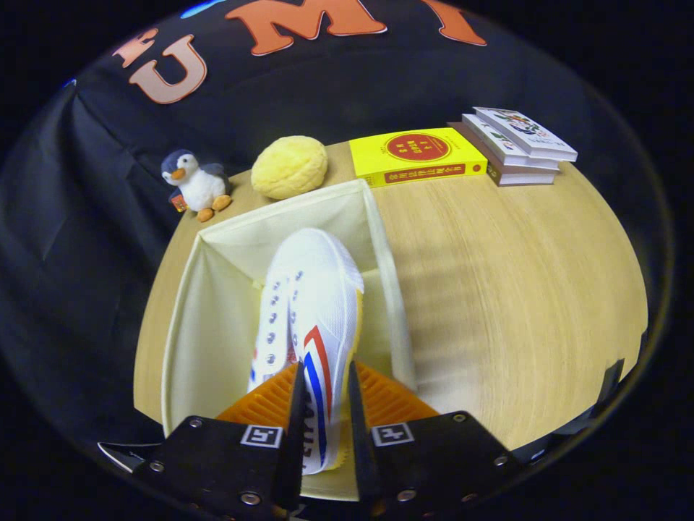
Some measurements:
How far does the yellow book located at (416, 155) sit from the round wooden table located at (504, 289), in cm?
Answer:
32cm
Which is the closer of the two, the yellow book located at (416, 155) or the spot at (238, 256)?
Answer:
the spot at (238, 256)
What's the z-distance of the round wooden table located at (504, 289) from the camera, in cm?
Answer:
26cm
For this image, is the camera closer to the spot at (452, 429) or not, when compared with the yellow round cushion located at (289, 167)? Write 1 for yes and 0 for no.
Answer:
1
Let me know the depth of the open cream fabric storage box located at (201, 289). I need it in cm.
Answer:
23cm
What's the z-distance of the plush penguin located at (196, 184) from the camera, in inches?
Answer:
18in
